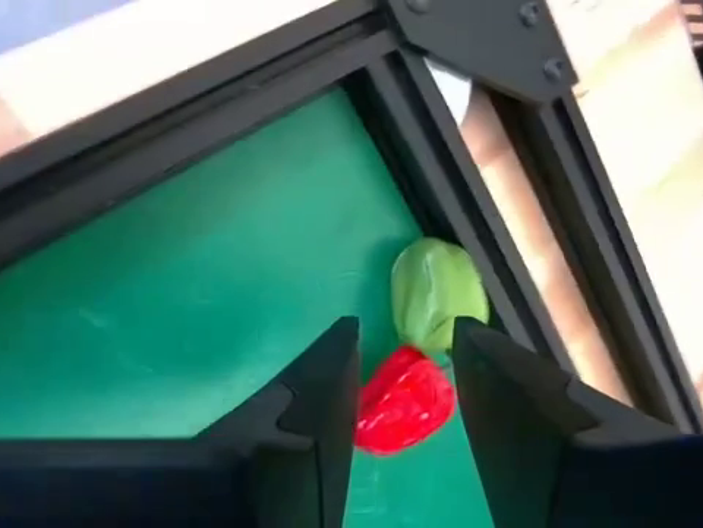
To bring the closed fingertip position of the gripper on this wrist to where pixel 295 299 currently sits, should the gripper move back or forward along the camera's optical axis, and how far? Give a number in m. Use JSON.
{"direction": "forward", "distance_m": 0.051}

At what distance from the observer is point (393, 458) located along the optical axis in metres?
0.179

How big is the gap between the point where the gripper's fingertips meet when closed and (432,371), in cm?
5.9

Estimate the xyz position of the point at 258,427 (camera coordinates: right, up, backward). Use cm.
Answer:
(-1.2, -2.0, -6.1)

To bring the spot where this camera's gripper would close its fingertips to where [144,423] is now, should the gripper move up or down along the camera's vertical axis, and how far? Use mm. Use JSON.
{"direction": "down", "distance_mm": 28}

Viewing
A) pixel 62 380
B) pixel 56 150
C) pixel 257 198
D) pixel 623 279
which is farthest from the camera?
pixel 623 279

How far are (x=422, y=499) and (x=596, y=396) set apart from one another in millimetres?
138

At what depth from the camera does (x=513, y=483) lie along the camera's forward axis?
75 mm

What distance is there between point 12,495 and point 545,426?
5.8 cm

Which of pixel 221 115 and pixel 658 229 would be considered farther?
pixel 658 229

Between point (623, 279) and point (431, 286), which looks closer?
point (431, 286)

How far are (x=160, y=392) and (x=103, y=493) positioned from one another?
117 millimetres

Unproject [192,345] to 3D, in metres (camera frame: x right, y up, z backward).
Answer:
(-0.048, -0.025, -0.147)

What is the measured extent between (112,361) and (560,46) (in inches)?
7.16

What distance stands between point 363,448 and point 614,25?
21.9cm

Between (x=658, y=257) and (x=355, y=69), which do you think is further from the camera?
(x=658, y=257)

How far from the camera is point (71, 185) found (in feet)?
0.377

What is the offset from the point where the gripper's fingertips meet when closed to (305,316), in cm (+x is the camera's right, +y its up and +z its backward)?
(-3.1, 0.2, -5.2)

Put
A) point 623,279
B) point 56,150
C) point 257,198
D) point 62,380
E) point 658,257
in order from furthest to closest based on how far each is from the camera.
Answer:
point 658,257, point 623,279, point 257,198, point 62,380, point 56,150

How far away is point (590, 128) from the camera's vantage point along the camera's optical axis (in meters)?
0.211

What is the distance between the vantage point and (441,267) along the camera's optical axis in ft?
0.509

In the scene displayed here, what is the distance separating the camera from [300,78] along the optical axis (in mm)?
136

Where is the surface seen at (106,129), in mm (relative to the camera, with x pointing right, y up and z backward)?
(-57, 31, -115)

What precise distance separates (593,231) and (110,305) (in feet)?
0.574

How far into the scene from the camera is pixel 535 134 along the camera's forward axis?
7.16 inches

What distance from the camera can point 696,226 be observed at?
0.797ft

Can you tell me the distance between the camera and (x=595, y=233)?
0.619 ft
